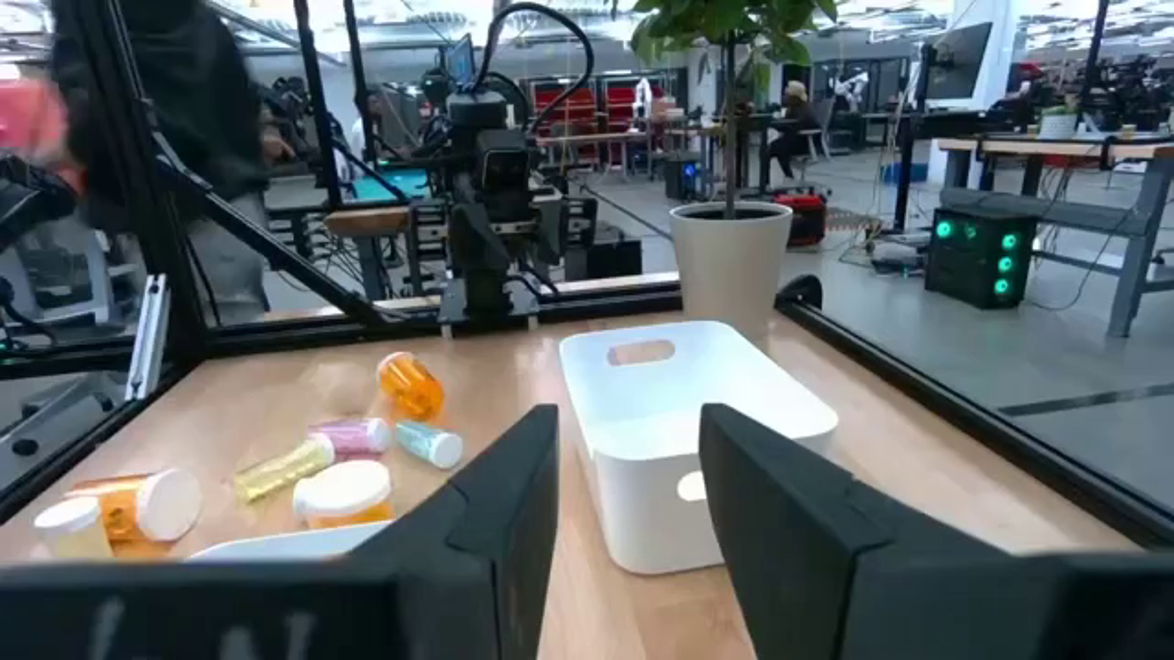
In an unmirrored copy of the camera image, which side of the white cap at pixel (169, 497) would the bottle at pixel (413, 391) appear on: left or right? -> Right
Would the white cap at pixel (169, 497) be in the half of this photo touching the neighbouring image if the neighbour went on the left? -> Yes
